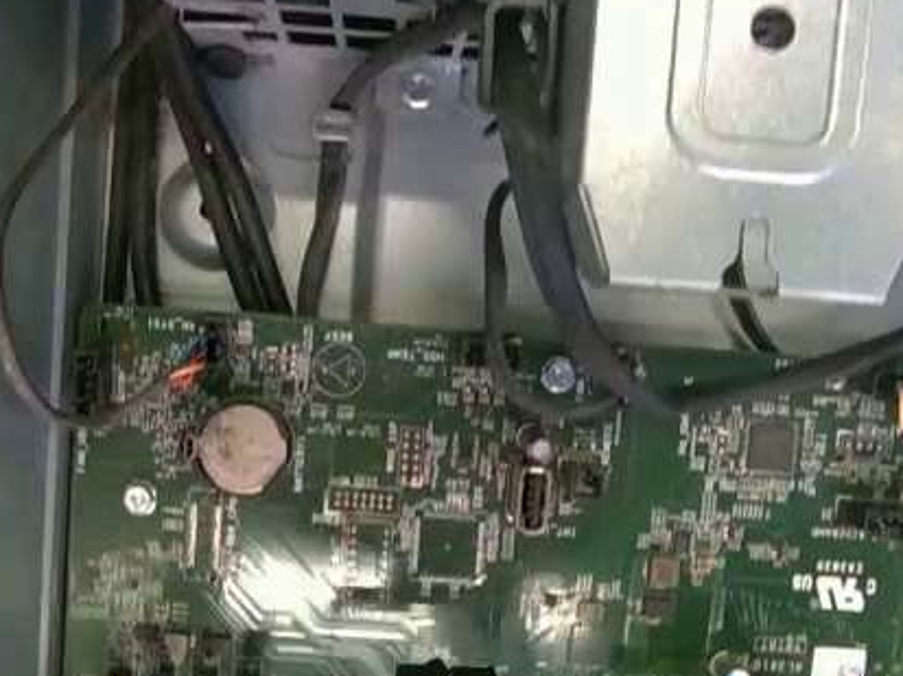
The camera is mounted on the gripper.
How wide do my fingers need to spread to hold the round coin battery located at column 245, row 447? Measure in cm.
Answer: I'd say 2.2 cm.
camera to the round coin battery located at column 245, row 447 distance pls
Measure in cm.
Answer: Around 19.7 cm.
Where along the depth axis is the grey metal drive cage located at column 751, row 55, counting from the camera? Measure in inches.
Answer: 4.6 in or so.
